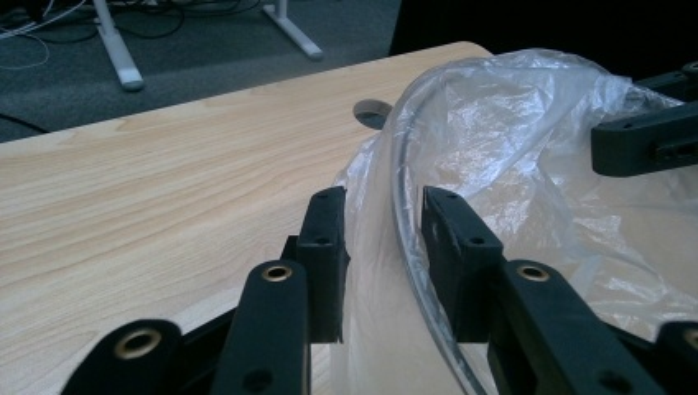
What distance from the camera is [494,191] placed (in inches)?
6.72

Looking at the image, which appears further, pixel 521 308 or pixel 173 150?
pixel 173 150

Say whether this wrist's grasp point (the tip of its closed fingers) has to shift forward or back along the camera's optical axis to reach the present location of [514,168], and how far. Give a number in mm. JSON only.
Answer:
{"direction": "forward", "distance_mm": 59}

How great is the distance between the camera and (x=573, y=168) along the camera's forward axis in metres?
0.17

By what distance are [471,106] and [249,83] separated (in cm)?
137.3

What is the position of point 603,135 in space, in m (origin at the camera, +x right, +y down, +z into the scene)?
(0.093, -0.022, 0.129)

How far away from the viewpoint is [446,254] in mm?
81

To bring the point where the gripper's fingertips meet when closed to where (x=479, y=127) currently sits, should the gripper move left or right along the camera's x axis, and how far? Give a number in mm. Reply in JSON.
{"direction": "right", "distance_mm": 50}

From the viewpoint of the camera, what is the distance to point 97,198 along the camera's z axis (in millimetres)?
245

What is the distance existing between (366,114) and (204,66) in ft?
4.14

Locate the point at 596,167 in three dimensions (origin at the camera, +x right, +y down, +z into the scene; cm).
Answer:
(9.8, -1.2, 13.9)

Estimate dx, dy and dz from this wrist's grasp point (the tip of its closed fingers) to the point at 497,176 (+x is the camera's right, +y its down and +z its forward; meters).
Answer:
(0.061, -0.017, 0.058)

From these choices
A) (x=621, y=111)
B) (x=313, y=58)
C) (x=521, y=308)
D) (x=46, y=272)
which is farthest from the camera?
(x=313, y=58)

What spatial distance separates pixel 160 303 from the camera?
0.687ft

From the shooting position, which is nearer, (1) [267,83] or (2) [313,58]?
(1) [267,83]

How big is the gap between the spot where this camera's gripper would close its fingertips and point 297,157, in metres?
0.20

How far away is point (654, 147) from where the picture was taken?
0.12 metres

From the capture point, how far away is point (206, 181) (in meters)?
0.27

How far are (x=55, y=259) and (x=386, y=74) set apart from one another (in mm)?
349

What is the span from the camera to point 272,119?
0.33m

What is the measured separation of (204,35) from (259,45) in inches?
9.30

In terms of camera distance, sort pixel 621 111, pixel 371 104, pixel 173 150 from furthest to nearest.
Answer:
pixel 371 104 > pixel 173 150 > pixel 621 111

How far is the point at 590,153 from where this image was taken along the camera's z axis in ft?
0.54

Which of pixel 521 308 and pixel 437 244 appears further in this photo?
pixel 437 244

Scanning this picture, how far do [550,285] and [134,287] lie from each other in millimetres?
225

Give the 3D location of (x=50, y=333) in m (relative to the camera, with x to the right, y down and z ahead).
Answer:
(-0.160, 0.073, 0.190)

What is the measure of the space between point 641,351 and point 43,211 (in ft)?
0.99
